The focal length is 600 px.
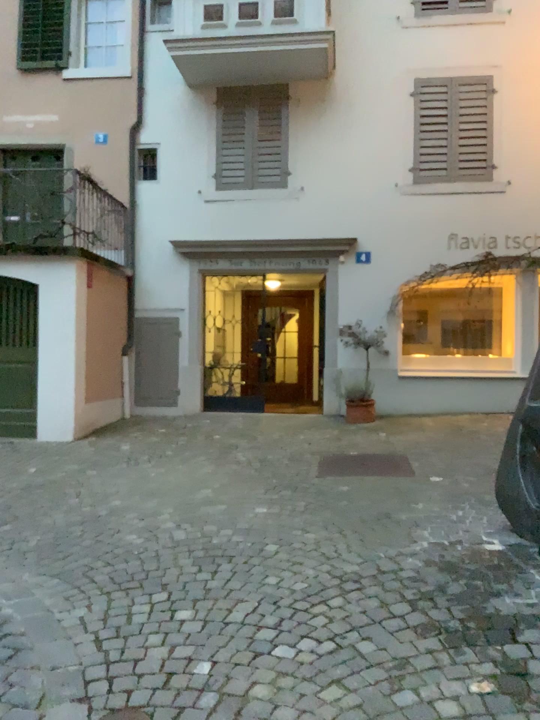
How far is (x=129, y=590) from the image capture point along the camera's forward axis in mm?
3154

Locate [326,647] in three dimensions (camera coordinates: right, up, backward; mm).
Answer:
(237, -1215, -2475)

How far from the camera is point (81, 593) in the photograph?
10.3ft

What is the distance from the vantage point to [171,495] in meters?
4.81

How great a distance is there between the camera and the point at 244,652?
249cm

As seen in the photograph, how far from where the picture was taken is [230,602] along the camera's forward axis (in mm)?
2945

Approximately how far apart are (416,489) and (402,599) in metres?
1.84

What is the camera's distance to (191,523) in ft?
13.6

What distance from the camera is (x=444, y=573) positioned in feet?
9.98

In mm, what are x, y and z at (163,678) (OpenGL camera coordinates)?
(-417, -1285, -2369)

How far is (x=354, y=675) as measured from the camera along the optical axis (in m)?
2.28

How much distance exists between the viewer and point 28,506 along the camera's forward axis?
15.1ft

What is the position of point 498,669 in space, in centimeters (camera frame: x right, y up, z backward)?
(85, -118, -223)

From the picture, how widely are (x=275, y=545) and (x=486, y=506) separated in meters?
1.49
